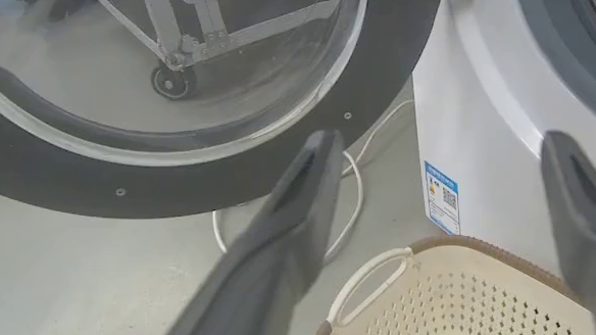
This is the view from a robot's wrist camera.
The distance between the lens and the spot at x=15, y=163 is 44 centimeters.
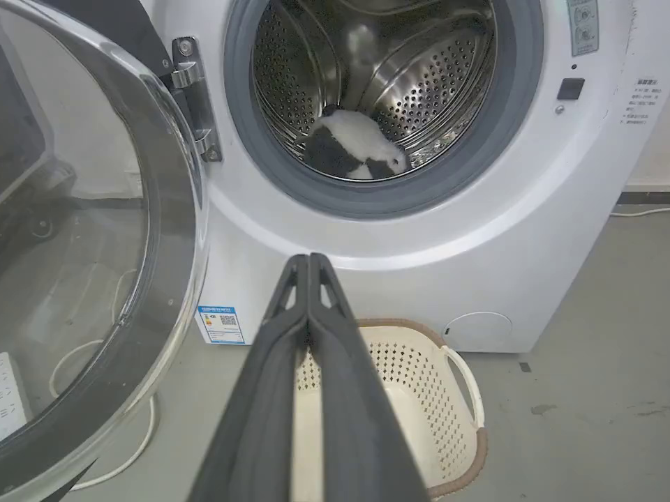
The distance between the lens and the spot at x=492, y=213 is 46 centimeters.
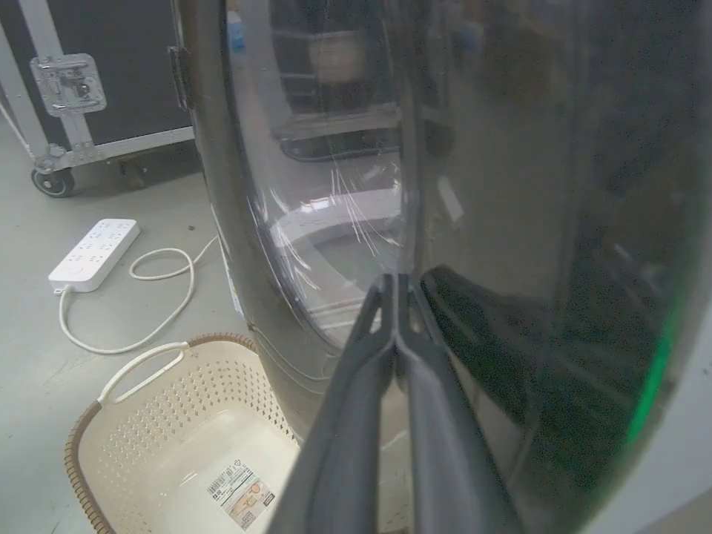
The distance between the lens and the spot at x=108, y=313 is 76 centimeters.
